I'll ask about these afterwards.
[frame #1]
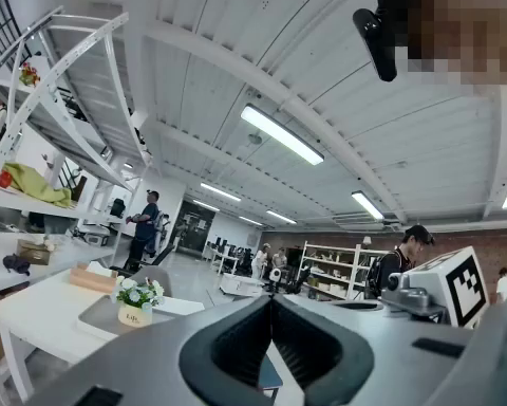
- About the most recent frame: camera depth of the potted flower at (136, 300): 0.41 metres
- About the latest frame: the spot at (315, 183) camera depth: 3.34 metres
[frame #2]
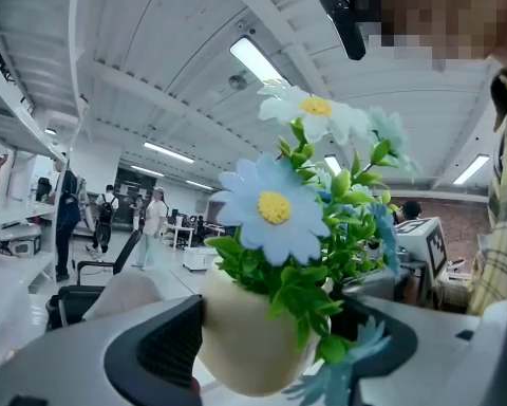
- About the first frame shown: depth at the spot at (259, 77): 1.45 metres
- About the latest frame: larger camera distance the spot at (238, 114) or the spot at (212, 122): the spot at (212, 122)
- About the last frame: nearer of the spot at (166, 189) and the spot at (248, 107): the spot at (248, 107)
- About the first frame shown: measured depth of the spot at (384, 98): 1.20 metres
